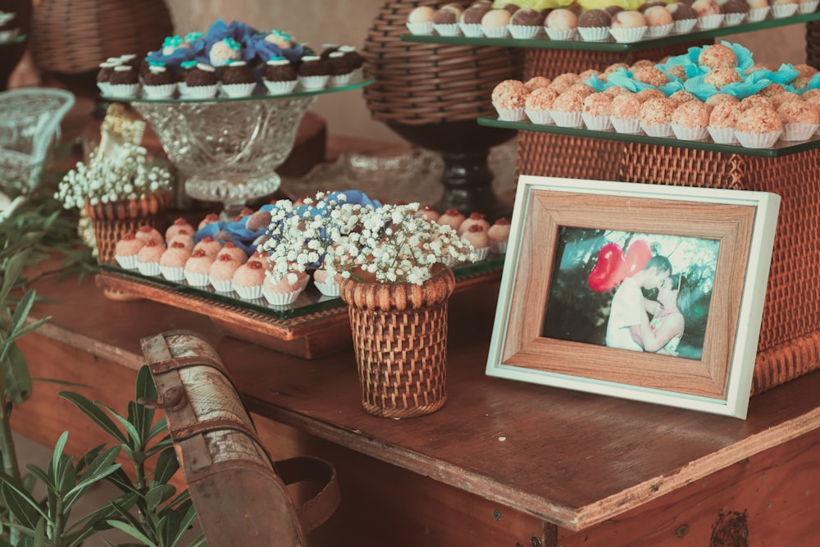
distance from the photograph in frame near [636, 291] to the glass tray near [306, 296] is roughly 0.3 m
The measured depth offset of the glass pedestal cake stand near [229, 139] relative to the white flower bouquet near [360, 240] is 0.5 m.
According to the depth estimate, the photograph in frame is 1.4 m from the camera.
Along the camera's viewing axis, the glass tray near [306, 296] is 1.5 m out.
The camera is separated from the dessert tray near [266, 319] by 1.4 m.
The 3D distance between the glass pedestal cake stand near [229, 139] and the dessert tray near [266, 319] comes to 0.4 m.
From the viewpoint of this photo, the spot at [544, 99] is 1.4 m away.
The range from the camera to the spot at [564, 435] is 1.3 m.
